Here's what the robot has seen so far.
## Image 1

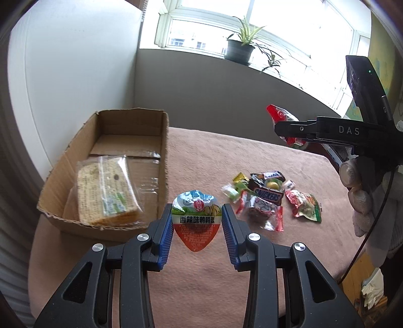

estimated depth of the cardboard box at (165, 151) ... 224mm
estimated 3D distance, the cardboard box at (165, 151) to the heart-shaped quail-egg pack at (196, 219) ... 142mm
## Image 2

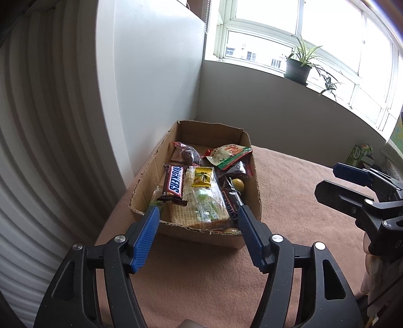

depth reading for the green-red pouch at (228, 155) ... 296mm
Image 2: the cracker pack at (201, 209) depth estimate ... 207mm
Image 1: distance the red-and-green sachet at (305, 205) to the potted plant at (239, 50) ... 724mm
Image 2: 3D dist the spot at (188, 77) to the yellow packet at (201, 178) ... 450mm
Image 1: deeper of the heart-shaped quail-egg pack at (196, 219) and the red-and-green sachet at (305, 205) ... the red-and-green sachet
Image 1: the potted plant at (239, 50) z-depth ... 581mm
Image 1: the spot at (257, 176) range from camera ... 307mm
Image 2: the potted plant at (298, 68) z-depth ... 531mm
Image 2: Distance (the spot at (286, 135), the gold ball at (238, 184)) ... 722mm
